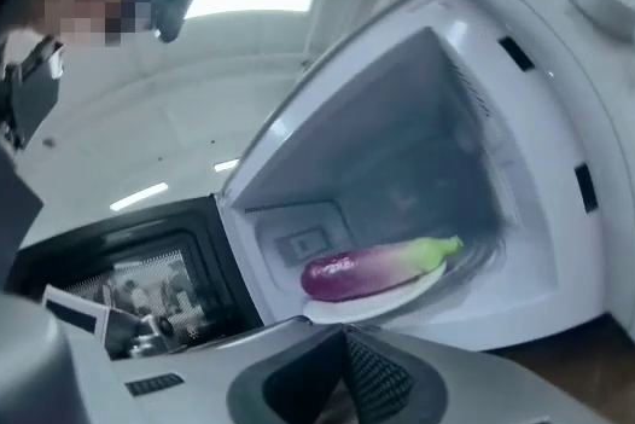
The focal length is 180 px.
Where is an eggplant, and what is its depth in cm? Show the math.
Pixel: (356, 274)
Edge pixels: (377, 245), (386, 290)
Apparent size = sqrt((386 - 377)**2 + (290 - 245)**2) = 46 px
Physical size ~ 3.8 cm
Distance = focal length * physical size / apparent size = 180 * 3.8 / 46 = 14.9 cm
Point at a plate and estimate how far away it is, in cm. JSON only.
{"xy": [354, 311], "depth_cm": 14.6}
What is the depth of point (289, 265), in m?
0.292
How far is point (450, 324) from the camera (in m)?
0.106
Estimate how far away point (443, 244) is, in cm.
13.9
